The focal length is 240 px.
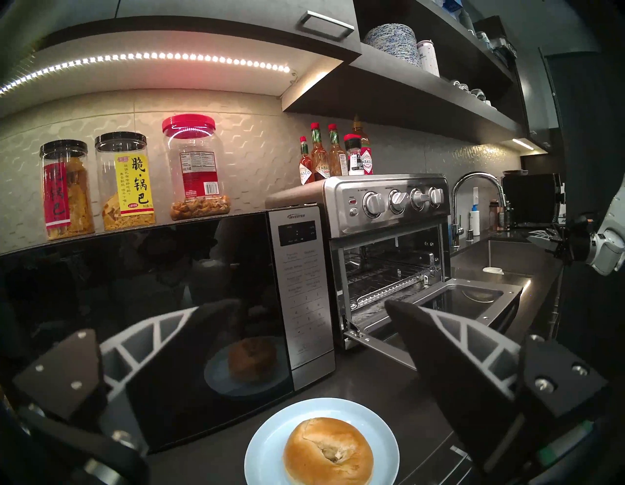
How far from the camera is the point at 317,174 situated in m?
0.637

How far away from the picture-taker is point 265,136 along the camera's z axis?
2.345 ft

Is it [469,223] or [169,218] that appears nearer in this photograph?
[169,218]

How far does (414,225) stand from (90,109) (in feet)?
2.760

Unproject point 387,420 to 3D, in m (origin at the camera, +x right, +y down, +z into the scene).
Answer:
(0.108, 0.253, 0.301)

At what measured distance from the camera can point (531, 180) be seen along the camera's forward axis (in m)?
1.333

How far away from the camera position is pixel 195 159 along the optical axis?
481 mm

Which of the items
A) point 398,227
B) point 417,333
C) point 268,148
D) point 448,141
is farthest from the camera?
point 448,141

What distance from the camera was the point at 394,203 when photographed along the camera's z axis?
46.2 centimetres

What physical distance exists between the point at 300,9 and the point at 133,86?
1.450 ft

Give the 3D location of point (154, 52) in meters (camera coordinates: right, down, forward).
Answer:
(-0.309, -0.373, 0.383)

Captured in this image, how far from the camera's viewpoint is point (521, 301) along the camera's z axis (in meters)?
0.551

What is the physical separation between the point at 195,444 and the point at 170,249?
0.900 feet

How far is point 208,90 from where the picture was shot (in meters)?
0.615

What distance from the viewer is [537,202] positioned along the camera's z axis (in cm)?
133.0

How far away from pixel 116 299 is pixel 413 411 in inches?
16.23

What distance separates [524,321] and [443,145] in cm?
109.6

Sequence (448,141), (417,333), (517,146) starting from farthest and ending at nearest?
(517,146) > (448,141) > (417,333)

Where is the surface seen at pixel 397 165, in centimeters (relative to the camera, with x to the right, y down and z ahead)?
(39.1, -33.8, 104.5)

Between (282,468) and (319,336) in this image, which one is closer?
(282,468)

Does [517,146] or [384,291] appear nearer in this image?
[384,291]

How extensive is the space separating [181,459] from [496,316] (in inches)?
21.67

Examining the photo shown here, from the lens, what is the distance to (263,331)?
330 millimetres
